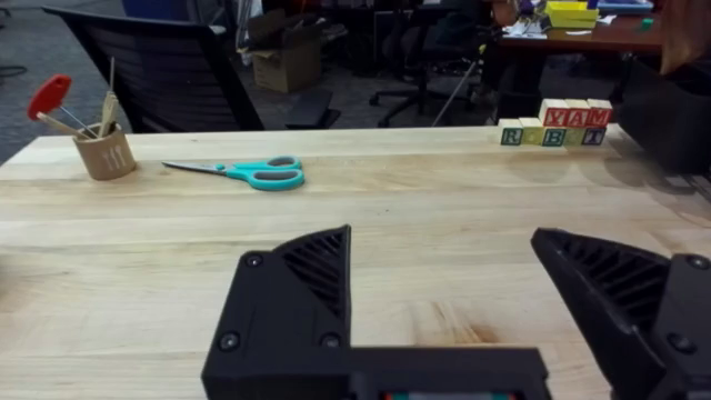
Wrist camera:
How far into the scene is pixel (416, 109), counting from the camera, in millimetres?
2777 millimetres
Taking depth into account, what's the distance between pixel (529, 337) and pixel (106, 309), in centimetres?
37.6 centimetres
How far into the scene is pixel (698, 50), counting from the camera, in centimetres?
41.8 centimetres
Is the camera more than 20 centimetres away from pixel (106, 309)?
yes
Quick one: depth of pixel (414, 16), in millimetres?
2205 millimetres
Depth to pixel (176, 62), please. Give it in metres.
0.862 metres
